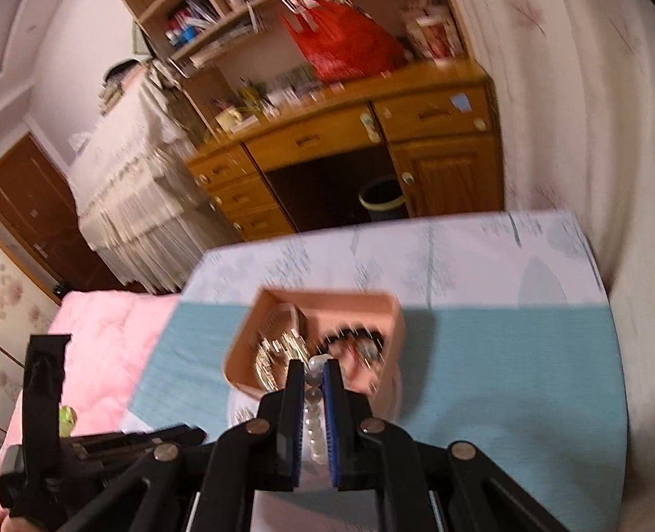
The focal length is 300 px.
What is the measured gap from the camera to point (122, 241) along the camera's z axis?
1.587 metres

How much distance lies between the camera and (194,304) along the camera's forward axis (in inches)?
19.25

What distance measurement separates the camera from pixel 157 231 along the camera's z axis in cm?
140.2

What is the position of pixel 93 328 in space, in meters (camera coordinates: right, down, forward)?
(-0.969, 0.238, 0.932)

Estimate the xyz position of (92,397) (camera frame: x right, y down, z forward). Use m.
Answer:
(-0.739, 0.398, 0.646)

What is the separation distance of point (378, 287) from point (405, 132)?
2.088 feet

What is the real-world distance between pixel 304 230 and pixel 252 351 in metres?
1.035

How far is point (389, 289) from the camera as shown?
1.134ft

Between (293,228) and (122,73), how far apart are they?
1.273 meters

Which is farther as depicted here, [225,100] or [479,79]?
[225,100]

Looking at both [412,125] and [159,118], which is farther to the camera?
[159,118]

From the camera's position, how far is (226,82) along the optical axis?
4.223ft

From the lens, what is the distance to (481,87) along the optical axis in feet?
1.999

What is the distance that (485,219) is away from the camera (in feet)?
1.165

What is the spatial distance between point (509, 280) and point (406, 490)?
0.982 feet

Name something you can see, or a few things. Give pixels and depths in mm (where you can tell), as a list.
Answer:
- pink tray (375, 308): 311 mm
- white pearl bracelet (314, 422)

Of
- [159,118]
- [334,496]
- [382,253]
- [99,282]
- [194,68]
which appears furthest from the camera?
[99,282]

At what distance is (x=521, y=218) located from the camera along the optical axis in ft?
1.082
